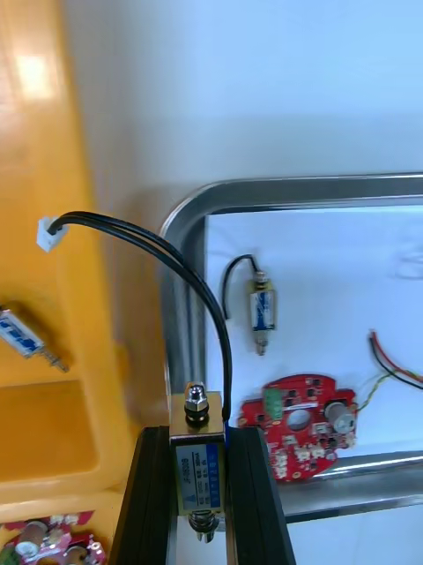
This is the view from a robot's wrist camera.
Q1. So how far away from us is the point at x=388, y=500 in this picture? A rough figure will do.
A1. 267 mm

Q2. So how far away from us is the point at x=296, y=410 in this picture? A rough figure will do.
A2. 254 mm

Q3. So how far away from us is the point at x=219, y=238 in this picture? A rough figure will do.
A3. 198 mm

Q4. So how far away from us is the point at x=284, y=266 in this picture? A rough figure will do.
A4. 210 mm

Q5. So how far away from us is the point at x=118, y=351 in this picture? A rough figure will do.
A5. 148 mm

